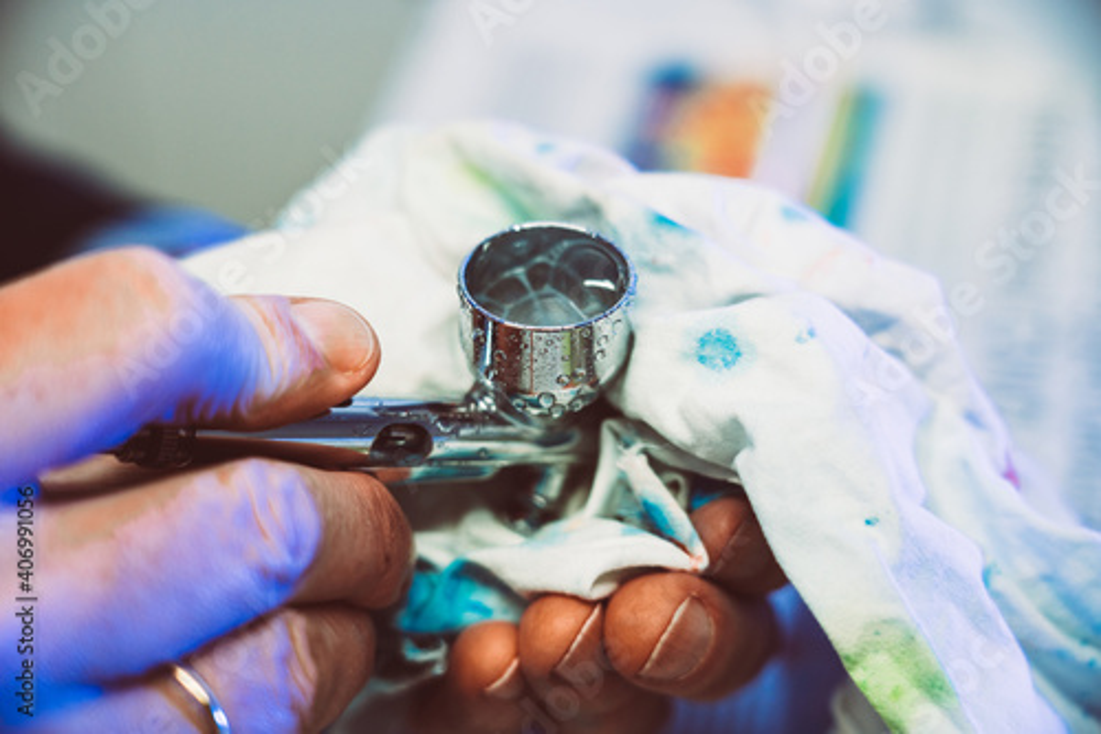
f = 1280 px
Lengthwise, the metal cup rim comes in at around 25 mm.
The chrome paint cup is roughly 24 mm across.
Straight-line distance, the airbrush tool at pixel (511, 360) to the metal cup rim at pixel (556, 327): 9 mm.
